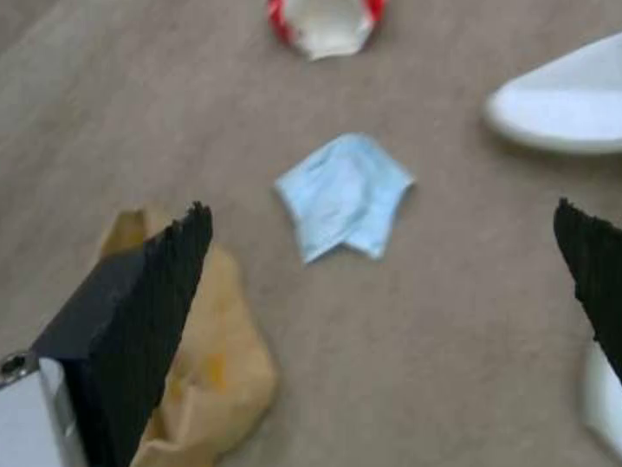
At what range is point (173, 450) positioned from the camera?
0.892 ft

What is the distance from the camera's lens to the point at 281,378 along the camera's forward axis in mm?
351

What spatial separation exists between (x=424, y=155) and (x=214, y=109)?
249 millimetres

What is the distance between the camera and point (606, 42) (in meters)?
0.362

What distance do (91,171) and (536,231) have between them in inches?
18.39

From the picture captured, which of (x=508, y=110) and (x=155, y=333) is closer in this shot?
(x=155, y=333)

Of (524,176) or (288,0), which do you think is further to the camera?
(288,0)

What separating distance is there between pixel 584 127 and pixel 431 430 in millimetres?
243

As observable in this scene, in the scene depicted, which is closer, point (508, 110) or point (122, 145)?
point (508, 110)

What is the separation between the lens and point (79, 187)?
0.482m

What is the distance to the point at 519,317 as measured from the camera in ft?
1.118

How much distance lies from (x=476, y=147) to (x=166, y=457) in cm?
34.9

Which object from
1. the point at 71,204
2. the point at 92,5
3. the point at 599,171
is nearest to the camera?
the point at 599,171

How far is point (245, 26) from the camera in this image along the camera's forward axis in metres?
0.579

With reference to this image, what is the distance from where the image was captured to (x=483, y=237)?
37.9 cm

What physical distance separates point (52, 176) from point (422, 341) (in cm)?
42.0

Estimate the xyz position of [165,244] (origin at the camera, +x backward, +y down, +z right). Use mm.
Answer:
(-103, 2, -34)

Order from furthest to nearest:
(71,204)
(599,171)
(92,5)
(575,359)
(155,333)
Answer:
(92,5) → (71,204) → (599,171) → (575,359) → (155,333)

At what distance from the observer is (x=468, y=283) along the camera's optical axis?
1.186 ft

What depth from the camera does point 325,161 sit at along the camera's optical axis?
430mm

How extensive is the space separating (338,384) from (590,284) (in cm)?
25.7

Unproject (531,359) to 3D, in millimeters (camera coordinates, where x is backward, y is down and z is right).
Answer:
(-324, 76, 176)

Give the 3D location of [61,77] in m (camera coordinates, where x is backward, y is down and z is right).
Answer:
(-0.572, -0.151, -0.318)
